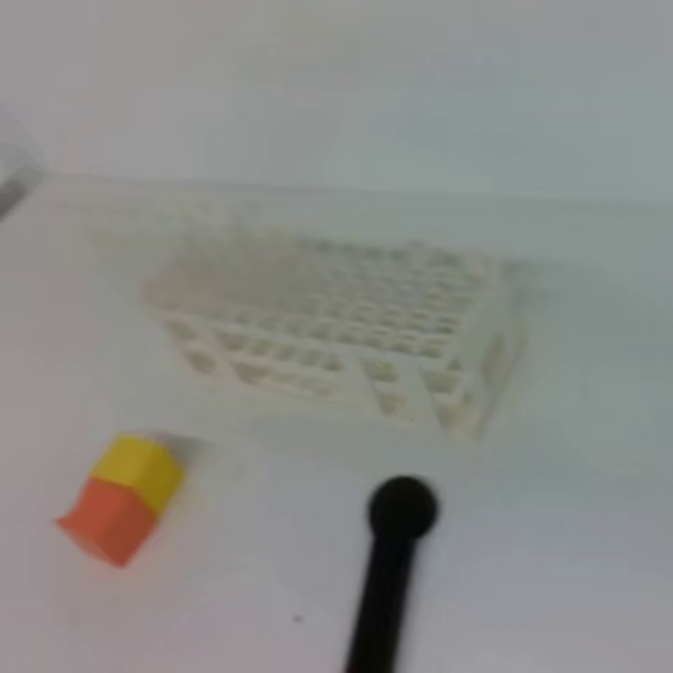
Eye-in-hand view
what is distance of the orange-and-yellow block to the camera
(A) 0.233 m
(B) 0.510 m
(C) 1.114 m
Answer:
B
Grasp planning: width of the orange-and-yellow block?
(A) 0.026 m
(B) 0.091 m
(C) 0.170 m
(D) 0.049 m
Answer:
D
